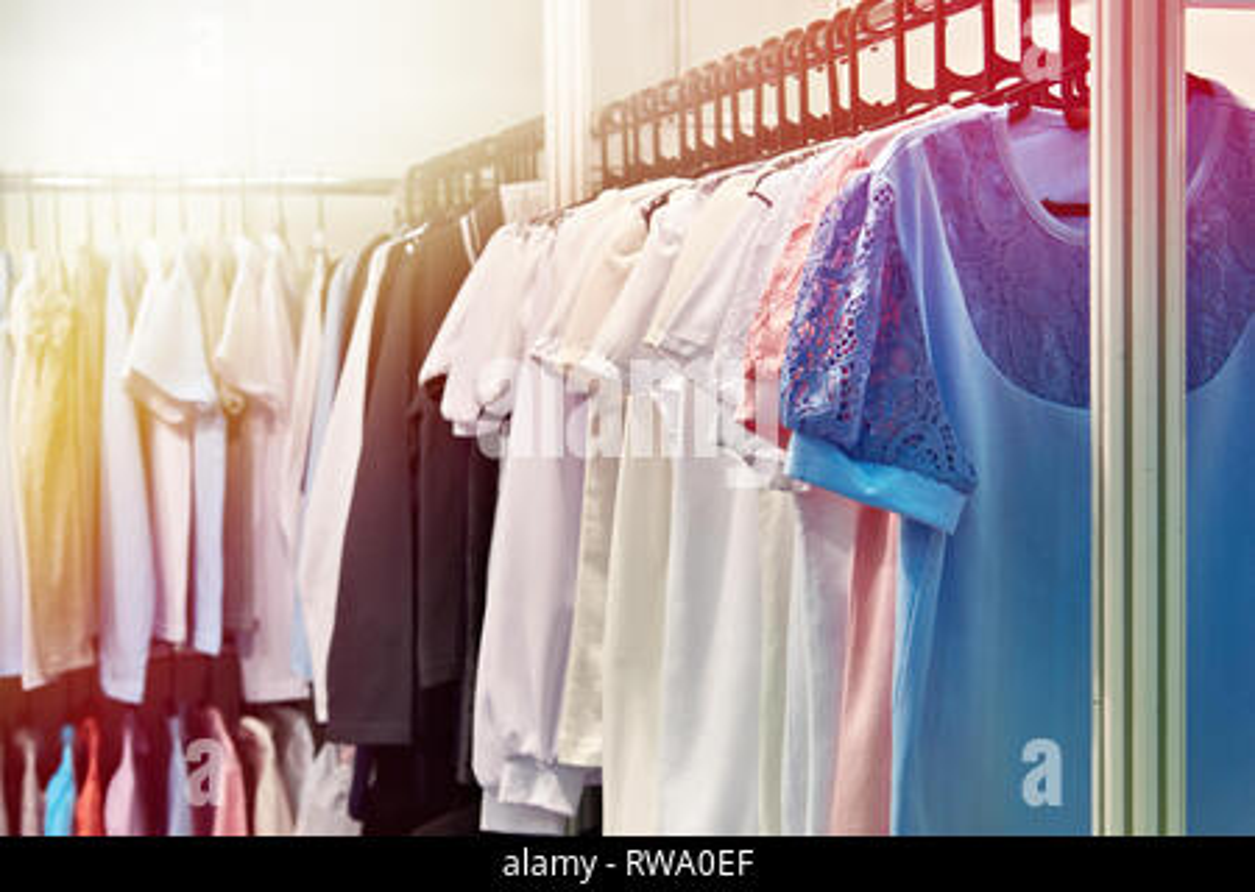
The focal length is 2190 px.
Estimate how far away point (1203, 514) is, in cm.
166.5
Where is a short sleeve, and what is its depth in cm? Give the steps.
Location: (868, 372)
Edges: (840, 196), (896, 511)
Size in the image = √((896 − 840)² + (511 − 196)²) = 320 px
Actual size ≈ 24.8 cm
Depth = focal length × actual size / size in the image = 2190 × 24.8 / 320 = 169.7 cm
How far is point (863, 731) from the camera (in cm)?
180.4
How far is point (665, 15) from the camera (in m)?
2.692
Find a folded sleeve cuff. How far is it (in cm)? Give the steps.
Location: (874, 483)
Edges: (790, 452), (960, 514)
Size in the image = √((960 − 790)² + (514 − 452)²) = 181 px
Actual size ≈ 13.9 cm
Depth = focal length × actual size / size in the image = 2190 × 13.9 / 181 = 168.2 cm
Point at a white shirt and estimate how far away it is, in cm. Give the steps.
Location: (534, 581)
Edges: (517, 832), (578, 213)
Size in the image = √((578 − 517)² + (832 − 213)²) = 622 px
Actual size ≈ 66.2 cm
Depth = focal length × actual size / size in the image = 2190 × 66.2 / 622 = 233.1 cm
